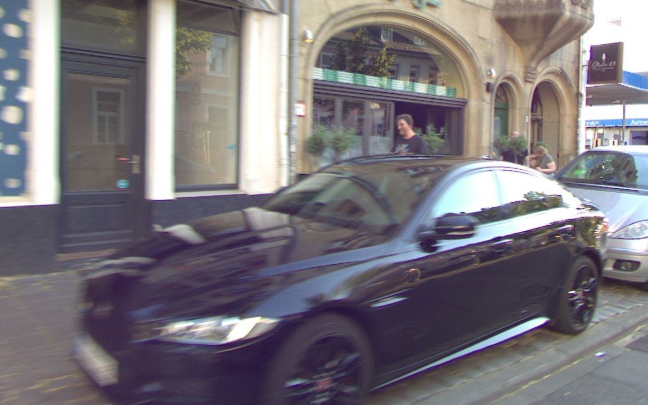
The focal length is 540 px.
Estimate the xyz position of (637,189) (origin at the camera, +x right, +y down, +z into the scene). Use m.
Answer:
(3.64, -0.14, 6.26)

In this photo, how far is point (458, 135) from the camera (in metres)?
11.5

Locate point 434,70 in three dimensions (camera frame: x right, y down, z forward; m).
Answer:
(2.53, -2.88, 12.12)

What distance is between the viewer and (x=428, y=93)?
10323mm

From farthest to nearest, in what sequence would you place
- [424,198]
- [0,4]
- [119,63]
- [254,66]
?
[254,66]
[119,63]
[0,4]
[424,198]

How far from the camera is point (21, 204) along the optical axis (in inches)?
228

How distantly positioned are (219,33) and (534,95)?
783cm

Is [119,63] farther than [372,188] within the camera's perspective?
Yes

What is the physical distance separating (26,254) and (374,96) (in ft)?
19.7

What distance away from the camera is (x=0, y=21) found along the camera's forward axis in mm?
5488

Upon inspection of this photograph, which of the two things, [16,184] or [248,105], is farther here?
[248,105]

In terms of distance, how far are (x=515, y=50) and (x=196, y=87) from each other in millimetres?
7153

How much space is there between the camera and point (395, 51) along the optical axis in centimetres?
1516

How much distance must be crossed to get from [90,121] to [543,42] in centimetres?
1000

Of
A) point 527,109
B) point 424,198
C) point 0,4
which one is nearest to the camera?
point 424,198

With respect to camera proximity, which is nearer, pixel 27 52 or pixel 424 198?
pixel 424 198

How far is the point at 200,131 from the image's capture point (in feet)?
28.9

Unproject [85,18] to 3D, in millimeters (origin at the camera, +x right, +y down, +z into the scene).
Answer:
(-3948, -2936, 8876)

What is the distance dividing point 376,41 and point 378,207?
384 inches

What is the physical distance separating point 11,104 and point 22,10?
95 centimetres

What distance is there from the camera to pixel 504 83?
12229mm

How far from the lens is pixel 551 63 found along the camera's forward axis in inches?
509

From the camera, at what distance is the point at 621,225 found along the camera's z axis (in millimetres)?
5947
